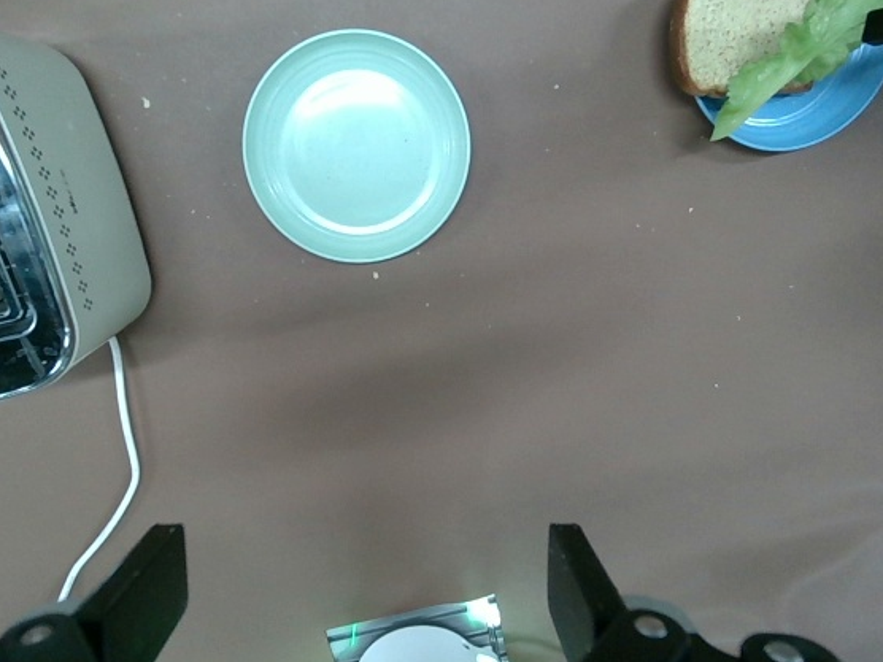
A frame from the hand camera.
1. Which is closer, the plate near (x=356, y=146) or the toaster near (x=24, y=269), to the gripper fingertips?
toaster
